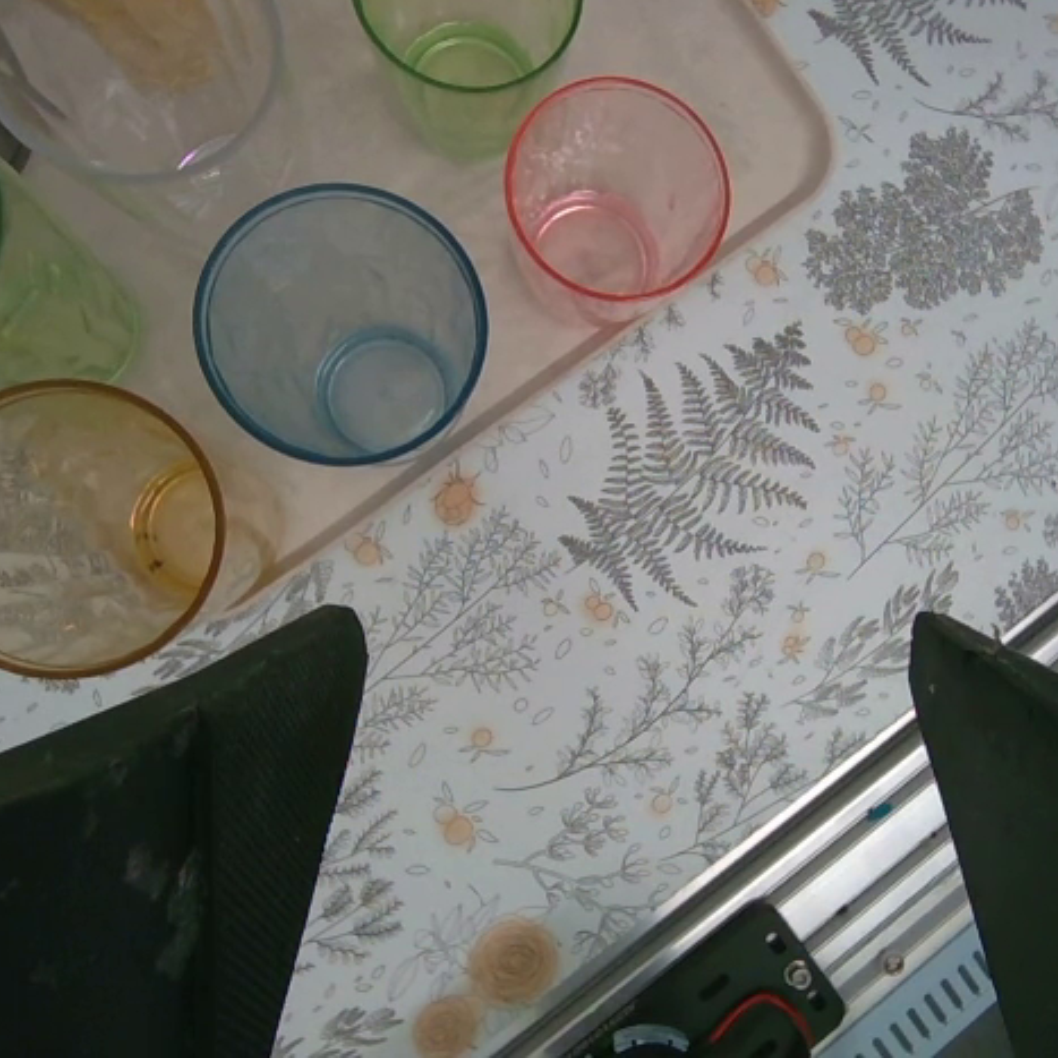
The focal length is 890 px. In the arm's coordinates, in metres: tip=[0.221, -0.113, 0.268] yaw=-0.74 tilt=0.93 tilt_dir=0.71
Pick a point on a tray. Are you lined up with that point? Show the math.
Tray: at (676, 28)
Where the gripper would land if lowered vertically: (546, 585)
Gap right in the image ~ 0.059 m
Gap up in the image ~ 0.266 m
Image right, in the arm's axes = (cos(yaw), sin(yaw)) = (cos(-0.74), sin(-0.74)) = (0.738, -0.674)
Image up, in the arm's axes = (-sin(yaw), cos(yaw)) = (0.674, 0.738)
Move = gap right * image right + gap up * image up = 0.059 * (0.738, -0.674) + 0.266 * (0.674, 0.738) = (0.223, 0.157) m
New position = tip + move = (0.221, -0.113) + (0.223, 0.157) = (0.444, 0.044) m
Distance to move = sqrt(0.223**2 + 0.157**2) = 0.273 m
Lined up (within 0.02 m)? 0.273 >= 0.02, so no
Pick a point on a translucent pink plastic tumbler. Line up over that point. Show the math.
Translucent pink plastic tumbler: at (617, 180)
Where the gripper would land if lowered vertically: (546, 585)
Gap right in the image ~ 0.029 m
Gap up in the image ~ 0.183 m
Image right, in the arm's axes = (cos(yaw), sin(yaw)) = (cos(-0.74), sin(-0.74)) = (0.738, -0.674)
Image up, in the arm's axes = (-sin(yaw), cos(yaw)) = (0.674, 0.738)
Move = gap right * image right + gap up * image up = 0.029 * (0.738, -0.674) + 0.183 * (0.674, 0.738) = (0.145, 0.116) m
New position = tip + move = (0.221, -0.113) + (0.145, 0.116) = (0.366, 0.003) m
Distance to move = sqrt(0.145**2 + 0.116**2) = 0.186 m
Lined up already (within 0.02 m)? 0.186 >= 0.02, so no
